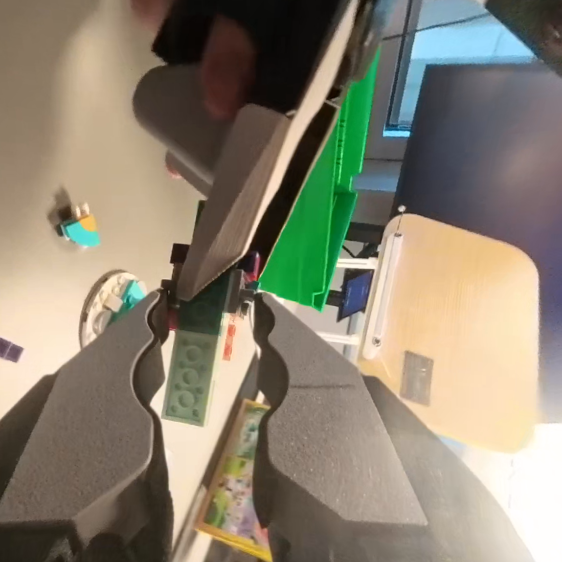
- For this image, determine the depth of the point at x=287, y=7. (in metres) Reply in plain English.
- Measured from the camera, the point at x=287, y=7 is 0.124 m away.
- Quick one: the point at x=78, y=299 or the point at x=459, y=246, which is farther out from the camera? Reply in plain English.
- Of the point at x=459, y=246 and the point at x=78, y=299, the one with the larger depth is the point at x=459, y=246.
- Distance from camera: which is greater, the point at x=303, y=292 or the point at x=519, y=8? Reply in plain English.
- From the camera's viewpoint, the farther of the point at x=303, y=292 and the point at x=519, y=8 is the point at x=303, y=292.
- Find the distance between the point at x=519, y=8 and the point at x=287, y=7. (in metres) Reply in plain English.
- The 3D distance between the point at x=519, y=8 and the point at x=287, y=7 comes to 0.093 m.
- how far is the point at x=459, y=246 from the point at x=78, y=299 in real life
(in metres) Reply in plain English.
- The segment joining the point at x=78, y=299 and the point at x=459, y=246 has a length of 0.620 m.
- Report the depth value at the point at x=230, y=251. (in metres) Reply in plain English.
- The camera is separated from the point at x=230, y=251 by 0.133 m.
